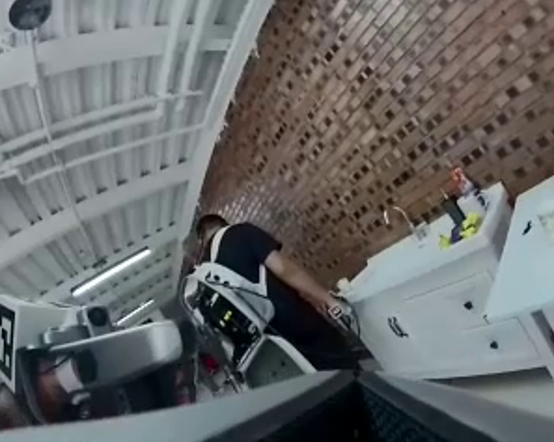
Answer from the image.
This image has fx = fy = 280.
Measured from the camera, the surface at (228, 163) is 272.0 centimetres away.
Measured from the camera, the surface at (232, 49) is 187.6 centimetres away.
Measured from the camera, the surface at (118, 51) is 169.9 centimetres away.
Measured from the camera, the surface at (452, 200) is 113.3 centimetres away.
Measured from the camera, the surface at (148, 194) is 341.0 centimetres away.
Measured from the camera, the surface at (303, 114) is 177.9 centimetres away.
